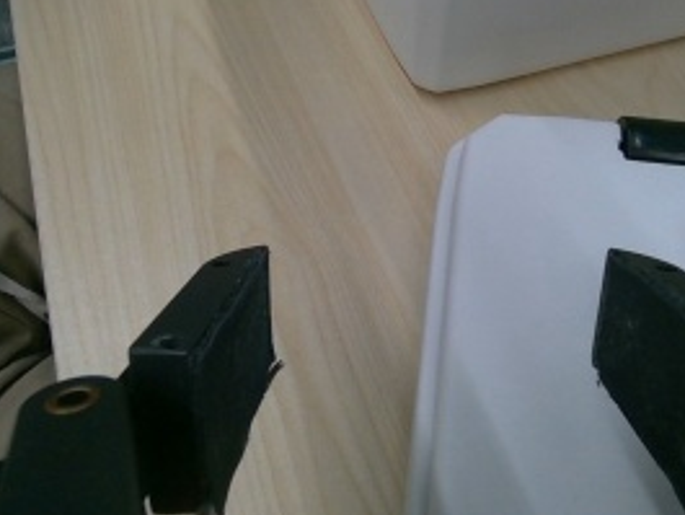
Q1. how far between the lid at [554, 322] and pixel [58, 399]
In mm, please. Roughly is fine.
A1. 120 millimetres

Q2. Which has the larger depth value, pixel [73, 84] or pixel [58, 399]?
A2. pixel [73, 84]

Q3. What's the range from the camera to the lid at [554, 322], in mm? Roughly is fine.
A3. 147 millimetres

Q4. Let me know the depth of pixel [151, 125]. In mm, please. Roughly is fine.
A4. 227 millimetres

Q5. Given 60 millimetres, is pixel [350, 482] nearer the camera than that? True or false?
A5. false

